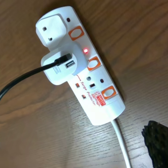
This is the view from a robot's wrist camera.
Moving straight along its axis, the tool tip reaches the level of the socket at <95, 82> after 6.0 inches.
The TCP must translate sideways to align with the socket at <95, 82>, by 1.9 inches right.
